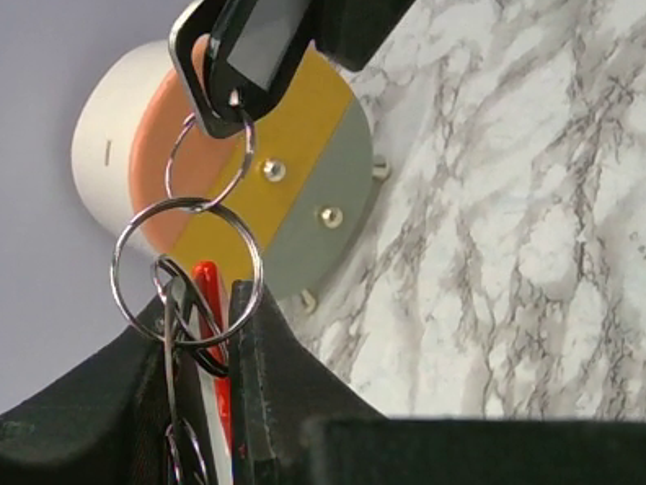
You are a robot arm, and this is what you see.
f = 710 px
Give the 3D distance separating the point at (101, 364) and the point at (555, 84).

60.5 cm.

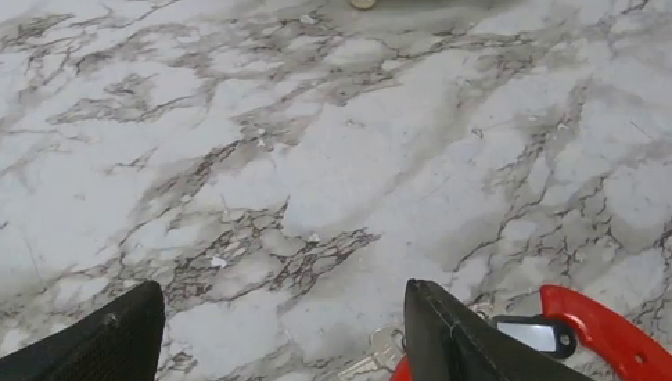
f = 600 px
Give the 3D distance separating the point at (241, 250) and the point at (27, 107).

17.7 cm.

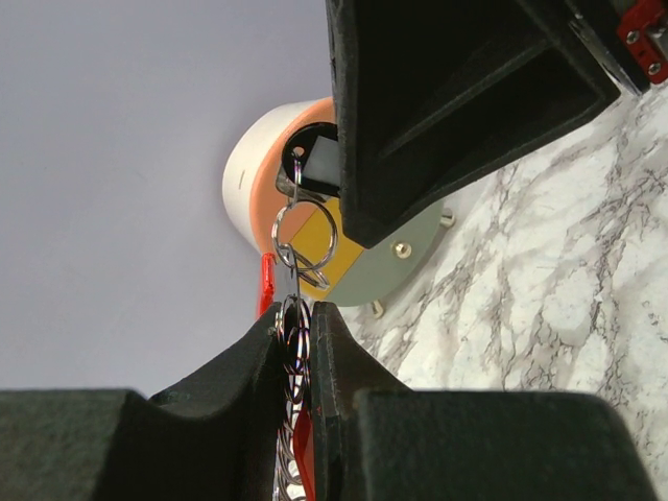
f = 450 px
Give the 3D distance separating the point at (535, 266) and the point at (331, 145).

40.5 cm.

